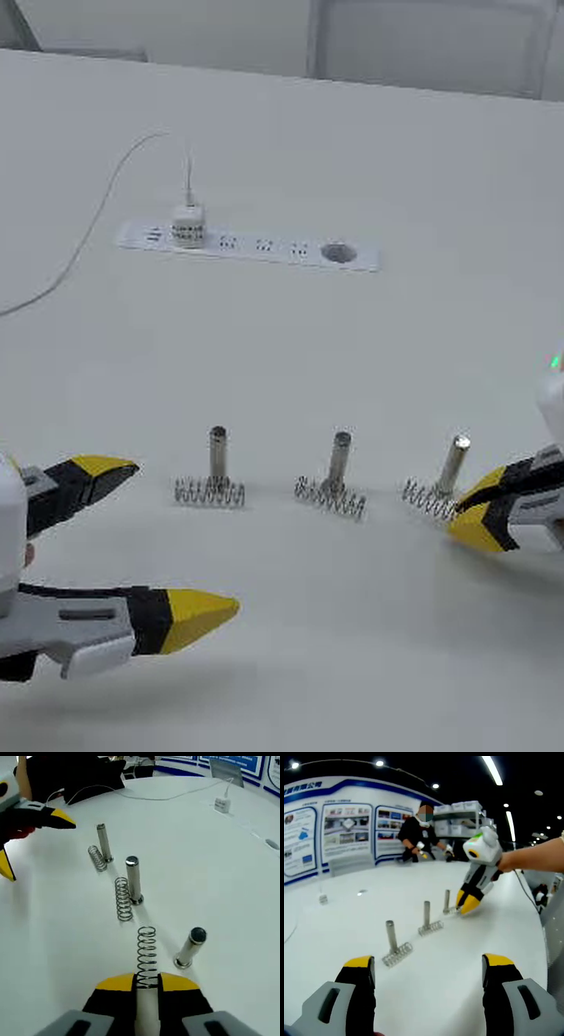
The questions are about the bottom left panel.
Out of the upright end pin near <190, 948> and the spot at pixel <137, 761>, which one is the farther away? -> The spot at pixel <137, 761>
closer one? the spring near <146, 951> / the spot at pixel <10, 853> -> The spring near <146, 951>
Is the spot at pixel <251, 934> less than 6 cm from the camera? Write 1 for yes and 0 for no. -> 0
